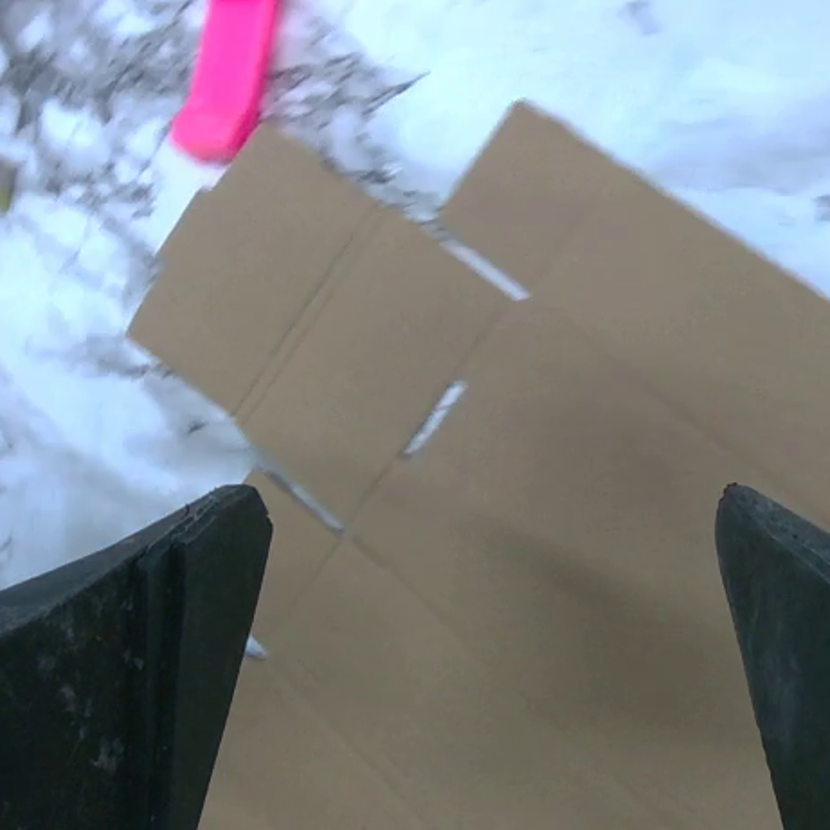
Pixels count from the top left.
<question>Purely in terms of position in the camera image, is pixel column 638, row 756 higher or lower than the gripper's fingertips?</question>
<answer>Lower</answer>
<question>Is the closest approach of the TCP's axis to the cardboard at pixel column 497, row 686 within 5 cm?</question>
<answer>No</answer>
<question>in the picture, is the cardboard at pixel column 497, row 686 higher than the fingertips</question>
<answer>No</answer>
